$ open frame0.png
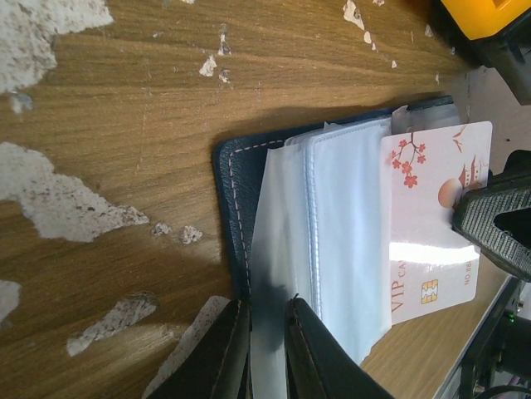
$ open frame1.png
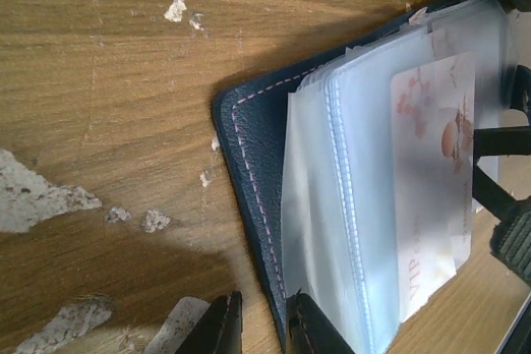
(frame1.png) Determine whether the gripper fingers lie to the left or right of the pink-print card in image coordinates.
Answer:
Left
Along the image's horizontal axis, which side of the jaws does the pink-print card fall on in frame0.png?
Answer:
Right
